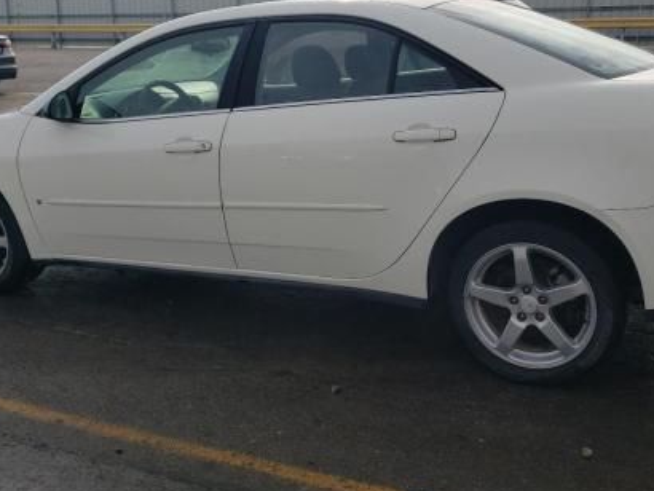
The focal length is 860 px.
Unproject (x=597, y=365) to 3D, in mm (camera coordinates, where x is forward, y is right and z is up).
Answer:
(3553, 1117, -497)

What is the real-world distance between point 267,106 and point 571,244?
1.53 meters

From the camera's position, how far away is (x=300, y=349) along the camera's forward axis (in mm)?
4197

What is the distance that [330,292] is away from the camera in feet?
13.2

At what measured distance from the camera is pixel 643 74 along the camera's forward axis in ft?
11.7

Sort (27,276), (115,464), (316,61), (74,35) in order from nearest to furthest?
(115,464) → (316,61) → (27,276) → (74,35)

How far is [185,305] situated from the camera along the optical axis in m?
4.92

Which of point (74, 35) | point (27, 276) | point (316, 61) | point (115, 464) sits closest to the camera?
point (115, 464)

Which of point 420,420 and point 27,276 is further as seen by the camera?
point 27,276

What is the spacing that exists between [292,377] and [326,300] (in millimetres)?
996

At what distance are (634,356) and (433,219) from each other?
46.6 inches

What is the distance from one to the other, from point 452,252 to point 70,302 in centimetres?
247

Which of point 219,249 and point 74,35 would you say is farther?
point 74,35

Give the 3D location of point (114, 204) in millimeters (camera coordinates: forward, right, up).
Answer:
(4467, -1094, 211)

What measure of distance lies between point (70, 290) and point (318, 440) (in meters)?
2.50

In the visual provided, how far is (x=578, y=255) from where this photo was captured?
340 centimetres

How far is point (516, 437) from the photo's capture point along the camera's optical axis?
329cm

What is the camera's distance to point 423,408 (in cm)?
355

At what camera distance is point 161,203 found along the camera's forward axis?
169 inches

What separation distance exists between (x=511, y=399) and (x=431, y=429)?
1.37ft

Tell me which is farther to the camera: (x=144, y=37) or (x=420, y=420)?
(x=144, y=37)

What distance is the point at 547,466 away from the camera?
122 inches

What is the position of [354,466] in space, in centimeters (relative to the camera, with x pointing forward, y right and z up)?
(316, 10, -80)
